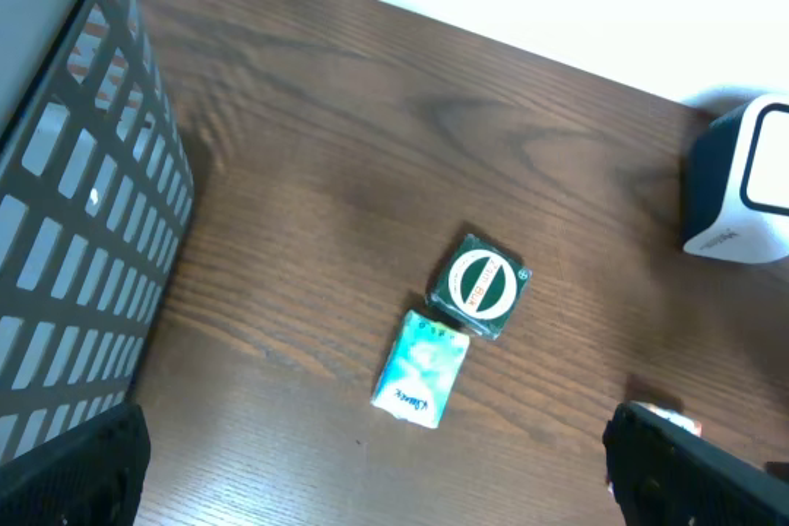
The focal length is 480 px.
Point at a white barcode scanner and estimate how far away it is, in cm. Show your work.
Location: (757, 184)
Endpoints: (751, 261), (766, 95)
Span in pixels = √((766 − 751)² + (261 − 95)²) = 167 px
Actual span ≈ 14.2 cm
Depth = focal length × actual span / span in pixels = 480 × 14.2 / 167 = 40.8 cm
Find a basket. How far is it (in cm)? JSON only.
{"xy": [50, 181], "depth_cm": 16.5}
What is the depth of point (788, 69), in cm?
39.8
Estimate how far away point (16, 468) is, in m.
0.070
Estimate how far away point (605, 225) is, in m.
0.431
